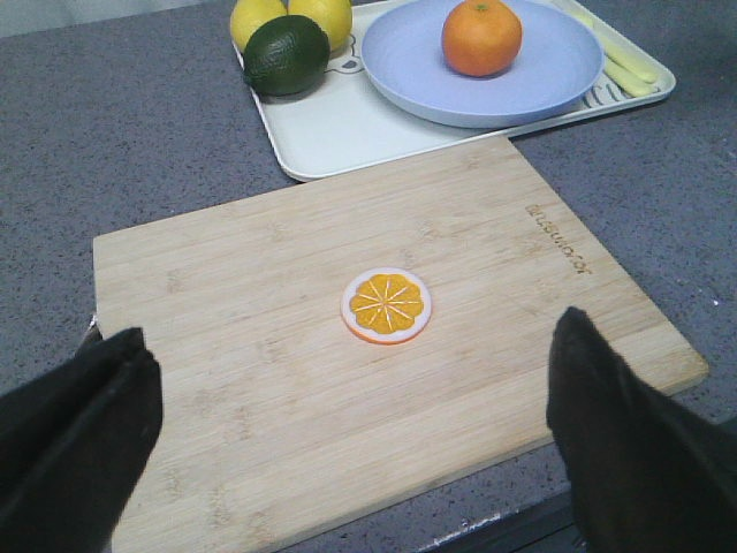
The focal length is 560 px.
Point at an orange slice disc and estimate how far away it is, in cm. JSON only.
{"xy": [385, 305], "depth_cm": 35.1}
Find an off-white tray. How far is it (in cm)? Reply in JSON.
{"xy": [341, 127], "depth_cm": 50.3}
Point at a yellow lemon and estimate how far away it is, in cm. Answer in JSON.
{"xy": [339, 28], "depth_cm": 55.3}
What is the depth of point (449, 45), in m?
0.525
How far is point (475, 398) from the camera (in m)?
0.314
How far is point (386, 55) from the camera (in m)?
0.573
